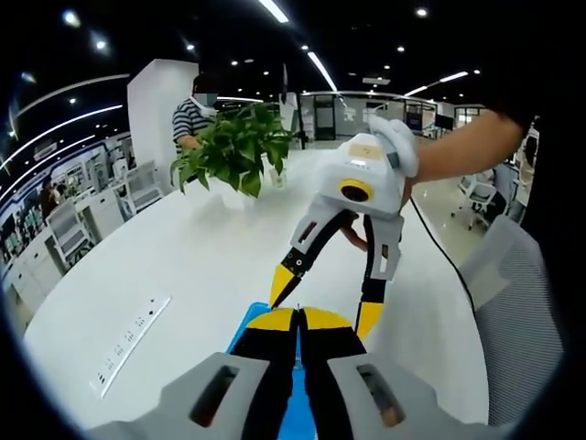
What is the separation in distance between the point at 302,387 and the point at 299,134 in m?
2.022

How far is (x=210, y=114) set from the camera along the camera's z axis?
3.788 feet

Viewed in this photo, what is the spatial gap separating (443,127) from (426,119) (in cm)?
125.2

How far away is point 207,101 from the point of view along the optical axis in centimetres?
109.8

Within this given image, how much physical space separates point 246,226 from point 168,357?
0.399 meters

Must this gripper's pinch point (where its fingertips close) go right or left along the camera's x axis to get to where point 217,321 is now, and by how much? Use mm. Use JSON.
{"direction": "left", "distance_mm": 135}

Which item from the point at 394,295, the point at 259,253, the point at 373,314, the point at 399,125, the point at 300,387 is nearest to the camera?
the point at 399,125

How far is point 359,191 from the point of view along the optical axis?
0.141 meters

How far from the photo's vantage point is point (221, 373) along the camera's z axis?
4.6 cm

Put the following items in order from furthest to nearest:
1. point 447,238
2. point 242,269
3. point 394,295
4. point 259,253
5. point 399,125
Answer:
point 447,238 → point 259,253 → point 242,269 → point 394,295 → point 399,125

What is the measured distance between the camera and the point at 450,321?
0.705 ft

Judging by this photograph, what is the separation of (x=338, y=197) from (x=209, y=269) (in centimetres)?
33.9

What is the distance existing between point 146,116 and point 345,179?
353.3 cm

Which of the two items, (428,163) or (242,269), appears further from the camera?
(242,269)

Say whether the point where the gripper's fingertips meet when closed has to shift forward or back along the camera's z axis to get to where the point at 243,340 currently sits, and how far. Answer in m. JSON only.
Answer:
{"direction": "back", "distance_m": 0.047}

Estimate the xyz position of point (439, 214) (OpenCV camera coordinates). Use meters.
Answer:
(1.836, -0.078, 2.004)

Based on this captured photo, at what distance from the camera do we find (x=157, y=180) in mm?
2026

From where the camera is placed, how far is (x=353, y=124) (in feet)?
17.717

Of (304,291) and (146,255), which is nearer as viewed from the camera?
(304,291)

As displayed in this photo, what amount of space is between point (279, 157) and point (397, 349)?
0.549 meters

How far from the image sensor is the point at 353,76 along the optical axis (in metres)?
4.098

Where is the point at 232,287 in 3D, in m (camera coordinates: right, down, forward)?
(-0.124, 0.126, 0.340)

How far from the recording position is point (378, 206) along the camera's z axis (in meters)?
0.155

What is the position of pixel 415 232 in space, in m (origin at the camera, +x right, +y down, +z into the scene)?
(0.316, 0.030, 0.450)

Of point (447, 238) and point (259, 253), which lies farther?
point (447, 238)

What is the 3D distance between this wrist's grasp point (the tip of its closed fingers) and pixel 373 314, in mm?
82

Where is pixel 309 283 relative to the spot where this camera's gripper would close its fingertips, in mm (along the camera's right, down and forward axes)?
(20, 56, 226)
